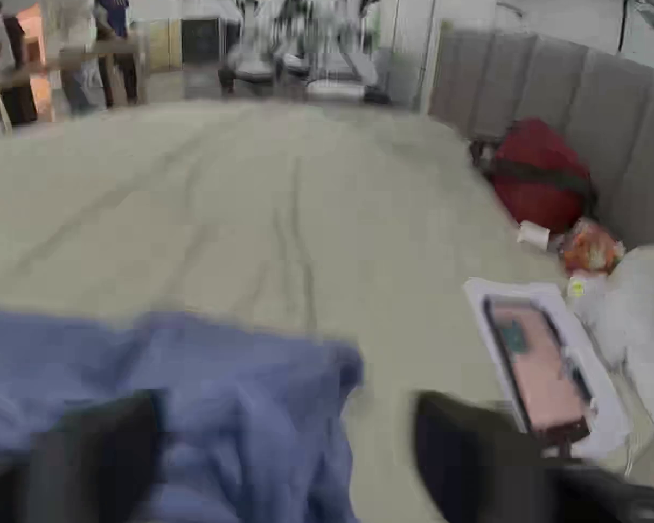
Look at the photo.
Who's farther from the camera here, pixel [401, 215] or pixel [391, 13]?
Pixel [391, 13]
How much distance lies between pixel [487, 198] and pixel [370, 244], point to point? Spell it out.
Three hundred six millimetres
Pixel [534, 314] vs pixel [269, 79], which is nearer the lens?
Pixel [534, 314]
How far is pixel [370, 244] from me, looking through this camera? Spell it out.
Three hundred fifty-three millimetres
Range to pixel [52, 174]? Spell it out.
Four hundred twenty millimetres
Guess how far pixel [487, 198] is from the lens. Spell it out.
Five hundred ten millimetres
Length of the straight line joining pixel [52, 174] and pixel [534, 314]? Spell it out.
Eight hundred ten millimetres
